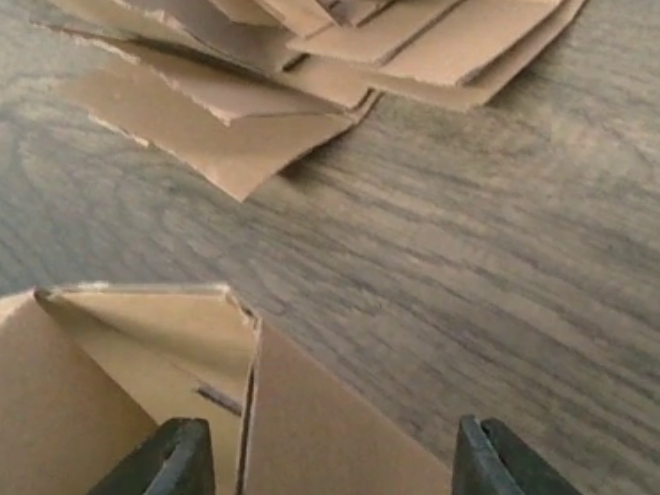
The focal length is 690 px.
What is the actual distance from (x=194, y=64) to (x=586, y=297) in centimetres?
18.7

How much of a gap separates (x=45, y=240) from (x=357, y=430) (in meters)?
0.285

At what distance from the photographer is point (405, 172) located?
0.260 meters

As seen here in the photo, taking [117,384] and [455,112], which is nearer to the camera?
[117,384]

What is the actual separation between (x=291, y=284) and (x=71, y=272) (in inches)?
5.12

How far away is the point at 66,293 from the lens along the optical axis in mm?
96

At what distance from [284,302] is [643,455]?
0.130 m

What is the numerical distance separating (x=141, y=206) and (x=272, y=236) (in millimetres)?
85

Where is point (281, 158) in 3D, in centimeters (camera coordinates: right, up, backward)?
(-1.9, 3.4, -26.6)

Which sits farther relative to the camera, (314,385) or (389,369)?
(389,369)

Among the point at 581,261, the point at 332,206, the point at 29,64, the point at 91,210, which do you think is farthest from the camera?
the point at 29,64

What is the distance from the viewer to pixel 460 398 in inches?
8.33

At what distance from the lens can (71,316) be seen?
100 mm

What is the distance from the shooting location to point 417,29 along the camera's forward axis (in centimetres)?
26.1

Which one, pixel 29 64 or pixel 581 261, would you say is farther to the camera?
pixel 29 64

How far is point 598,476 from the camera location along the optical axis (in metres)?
0.184

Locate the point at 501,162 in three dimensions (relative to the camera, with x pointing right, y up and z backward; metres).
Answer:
(0.060, 0.030, -0.241)

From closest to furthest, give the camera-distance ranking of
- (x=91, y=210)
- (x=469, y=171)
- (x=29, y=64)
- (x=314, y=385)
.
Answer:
(x=314, y=385) < (x=469, y=171) < (x=91, y=210) < (x=29, y=64)

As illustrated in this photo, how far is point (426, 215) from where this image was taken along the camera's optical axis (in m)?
0.246

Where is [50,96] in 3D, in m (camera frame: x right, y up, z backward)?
(-0.173, 0.094, -0.421)

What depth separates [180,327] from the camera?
0.098 meters

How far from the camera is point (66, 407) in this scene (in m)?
0.100

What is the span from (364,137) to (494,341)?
10.4 centimetres
